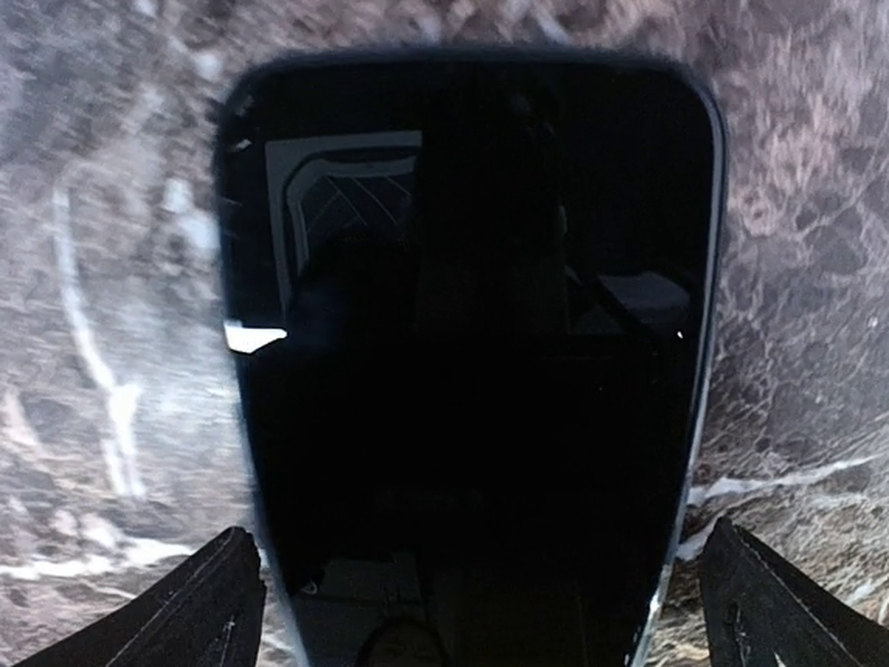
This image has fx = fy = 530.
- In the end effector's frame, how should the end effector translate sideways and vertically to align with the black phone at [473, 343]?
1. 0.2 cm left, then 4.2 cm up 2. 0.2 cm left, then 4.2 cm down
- 1
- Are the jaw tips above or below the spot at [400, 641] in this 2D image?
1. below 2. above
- 2
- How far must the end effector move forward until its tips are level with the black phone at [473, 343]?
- 1.4 cm
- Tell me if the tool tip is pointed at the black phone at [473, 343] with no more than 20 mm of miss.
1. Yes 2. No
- 2
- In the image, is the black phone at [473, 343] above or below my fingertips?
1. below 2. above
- 2
